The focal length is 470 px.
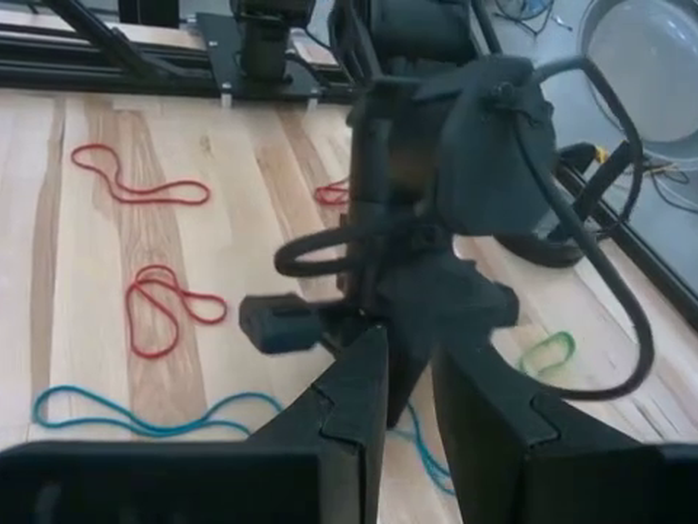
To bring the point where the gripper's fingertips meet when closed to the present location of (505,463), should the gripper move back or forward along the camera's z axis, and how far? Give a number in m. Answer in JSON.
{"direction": "back", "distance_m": 0.044}

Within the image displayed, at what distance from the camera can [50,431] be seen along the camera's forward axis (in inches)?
11.02

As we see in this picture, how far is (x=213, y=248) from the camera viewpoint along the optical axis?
40.7cm

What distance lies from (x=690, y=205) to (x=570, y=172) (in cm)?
248.0

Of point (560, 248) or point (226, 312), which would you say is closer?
point (226, 312)

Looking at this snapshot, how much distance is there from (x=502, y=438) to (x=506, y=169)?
0.563 feet

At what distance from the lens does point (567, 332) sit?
43.6cm

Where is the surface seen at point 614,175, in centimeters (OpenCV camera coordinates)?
(27.0, -8.8, 46.8)

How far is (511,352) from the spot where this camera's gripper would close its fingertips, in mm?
326

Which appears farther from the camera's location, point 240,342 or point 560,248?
point 560,248

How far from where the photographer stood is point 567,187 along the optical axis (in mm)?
618

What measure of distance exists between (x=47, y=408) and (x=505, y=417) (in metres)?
0.310

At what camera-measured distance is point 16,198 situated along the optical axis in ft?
1.297

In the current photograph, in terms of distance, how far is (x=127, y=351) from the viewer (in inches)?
12.79

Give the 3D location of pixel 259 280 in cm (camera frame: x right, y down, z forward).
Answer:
(-7.4, 1.5, 39.5)

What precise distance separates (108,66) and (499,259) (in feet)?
1.570

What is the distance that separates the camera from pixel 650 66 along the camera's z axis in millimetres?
281

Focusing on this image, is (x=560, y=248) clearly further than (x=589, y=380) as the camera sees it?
Yes

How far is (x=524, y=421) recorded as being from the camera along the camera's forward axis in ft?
0.208

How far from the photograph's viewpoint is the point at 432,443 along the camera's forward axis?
0.329 m

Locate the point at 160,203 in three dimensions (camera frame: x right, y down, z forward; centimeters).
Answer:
(-16.9, -5.3, 43.0)

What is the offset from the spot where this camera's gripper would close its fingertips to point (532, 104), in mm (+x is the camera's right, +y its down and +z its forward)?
(69, -91, 101)

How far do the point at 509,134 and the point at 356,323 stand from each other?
14.0 centimetres

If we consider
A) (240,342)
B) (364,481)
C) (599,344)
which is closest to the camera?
(364,481)

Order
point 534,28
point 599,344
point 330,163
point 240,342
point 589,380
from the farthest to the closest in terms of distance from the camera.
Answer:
1. point 534,28
2. point 330,163
3. point 599,344
4. point 589,380
5. point 240,342

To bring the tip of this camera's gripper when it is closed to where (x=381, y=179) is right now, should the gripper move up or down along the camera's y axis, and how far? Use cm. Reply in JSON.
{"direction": "up", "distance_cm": 6.2}

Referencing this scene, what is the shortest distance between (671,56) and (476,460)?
299 mm
